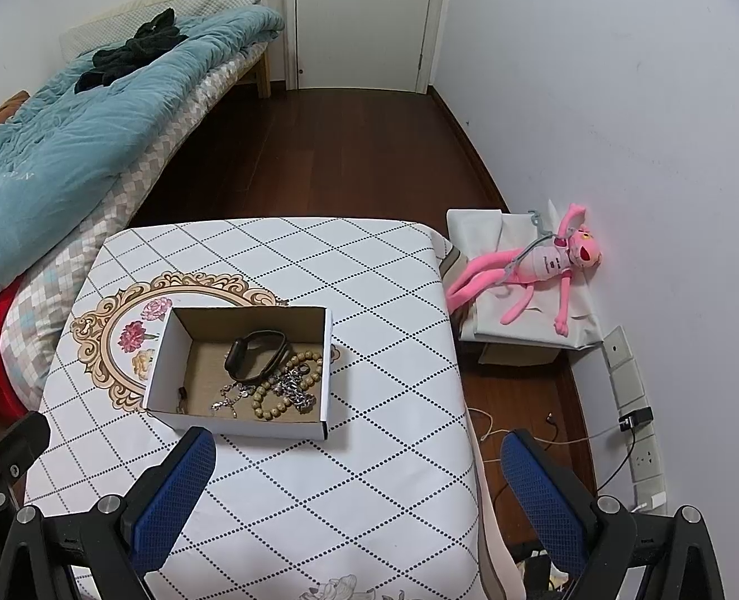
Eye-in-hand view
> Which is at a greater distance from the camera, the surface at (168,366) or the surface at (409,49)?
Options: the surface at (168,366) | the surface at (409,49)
the surface at (409,49)
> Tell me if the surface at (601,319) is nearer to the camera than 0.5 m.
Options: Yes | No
No
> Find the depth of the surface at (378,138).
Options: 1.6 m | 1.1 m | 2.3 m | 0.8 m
1.6 m
